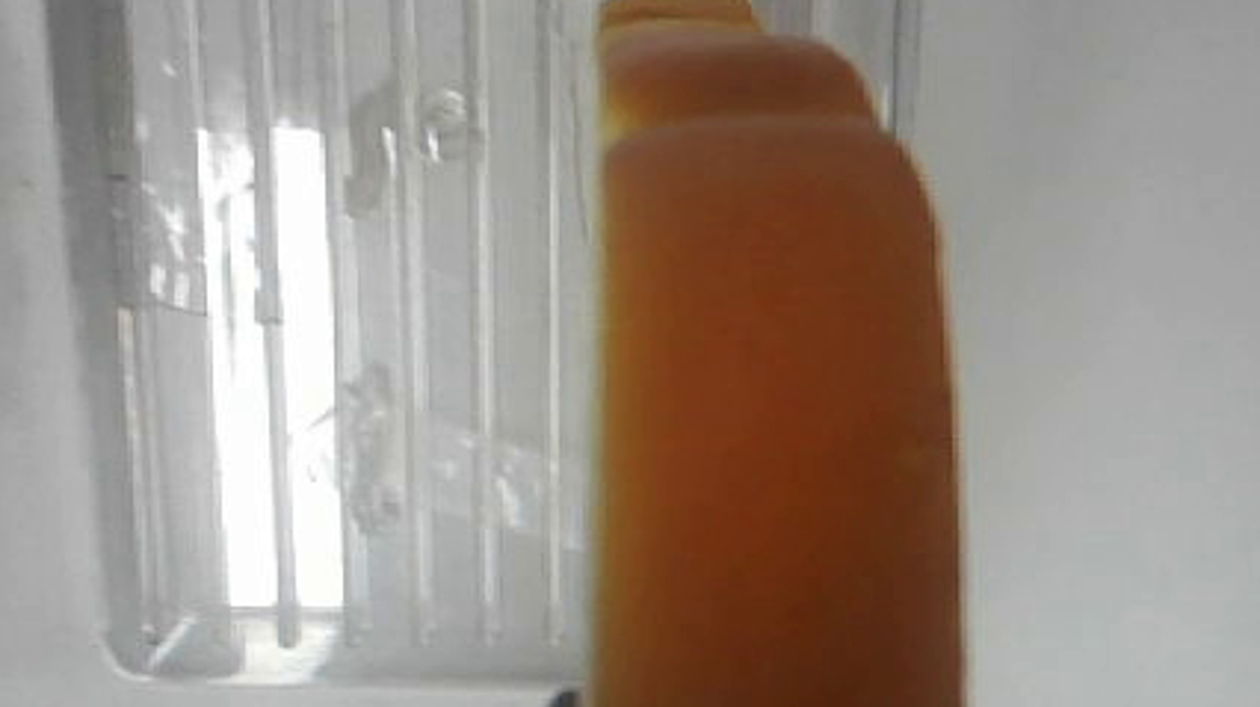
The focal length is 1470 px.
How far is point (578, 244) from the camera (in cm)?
23.6
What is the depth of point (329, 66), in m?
0.228
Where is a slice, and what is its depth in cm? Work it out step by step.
Position in the image: (773, 702)
Edge pixels: (595, 643), (956, 643)
Size in pixels = 956 - 595 = 361 px
True size ~ 1.8 cm
Distance from the camera = focal length * true size / size in pixels = 1470 * 1.8 / 361 = 7.3 cm
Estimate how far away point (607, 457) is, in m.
0.076
